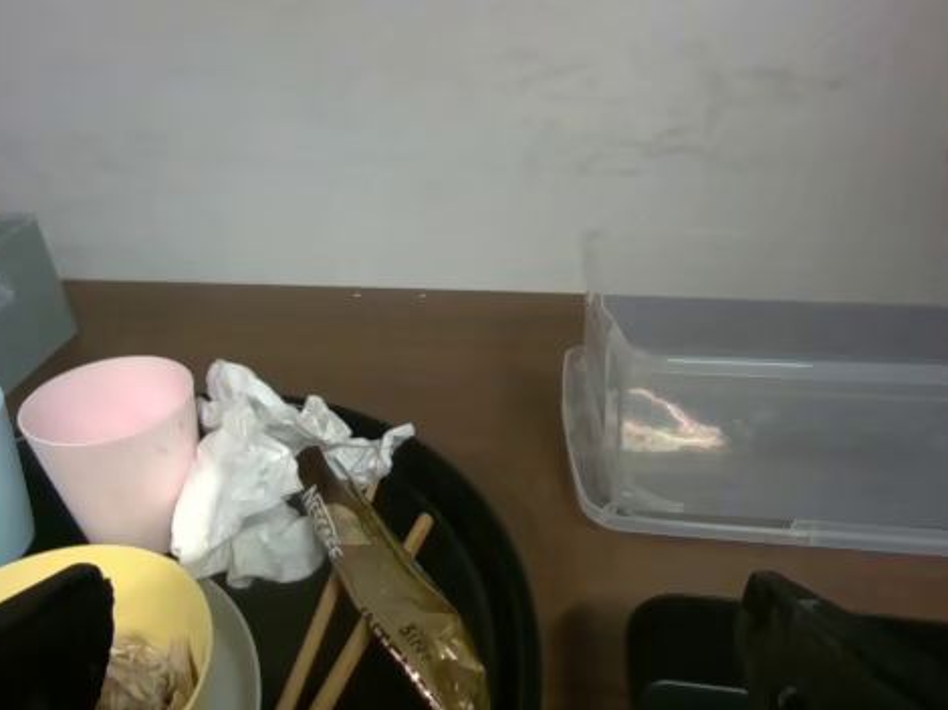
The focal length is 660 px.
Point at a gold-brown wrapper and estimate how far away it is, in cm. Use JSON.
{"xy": [410, 614], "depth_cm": 26.6}
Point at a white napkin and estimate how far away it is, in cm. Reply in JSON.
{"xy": [239, 533], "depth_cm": 31.3}
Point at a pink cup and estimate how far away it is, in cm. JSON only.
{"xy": [109, 416], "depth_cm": 33.5}
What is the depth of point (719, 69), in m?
0.51
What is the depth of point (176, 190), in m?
0.62
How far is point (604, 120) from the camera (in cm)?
53.8
